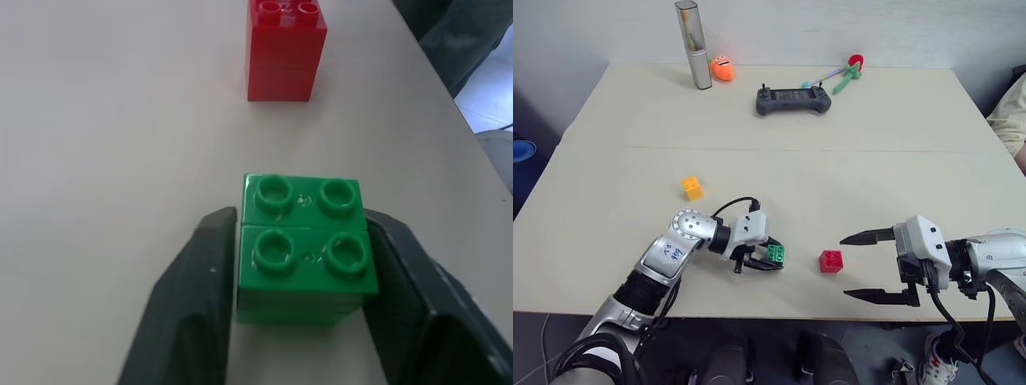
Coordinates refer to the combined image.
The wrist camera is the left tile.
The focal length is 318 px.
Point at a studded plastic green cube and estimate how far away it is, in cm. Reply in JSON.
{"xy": [306, 249], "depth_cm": 7.6}
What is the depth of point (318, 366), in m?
0.084
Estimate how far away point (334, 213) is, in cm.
8.0
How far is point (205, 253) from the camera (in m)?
0.072
